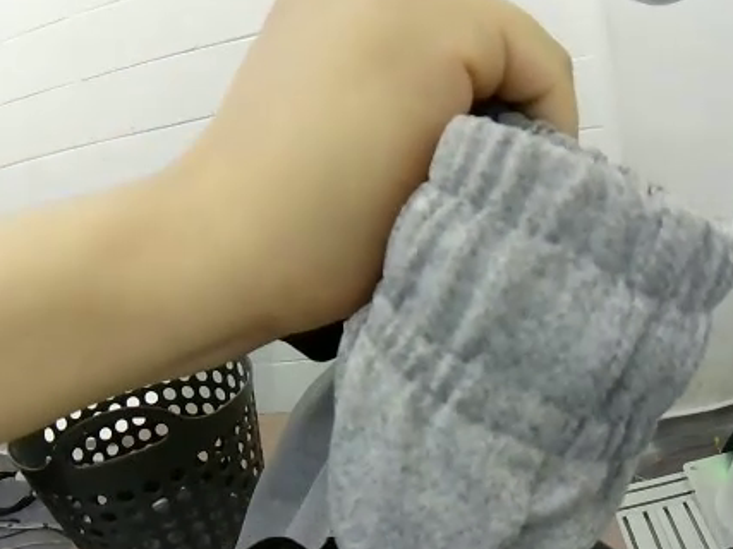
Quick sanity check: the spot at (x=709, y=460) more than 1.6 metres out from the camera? no
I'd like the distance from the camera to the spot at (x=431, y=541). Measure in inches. 3.0 inches
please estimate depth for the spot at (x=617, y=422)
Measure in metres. 0.073 metres
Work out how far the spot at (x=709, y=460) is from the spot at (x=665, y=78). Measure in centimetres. 106.1 centimetres
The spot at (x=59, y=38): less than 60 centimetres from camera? no
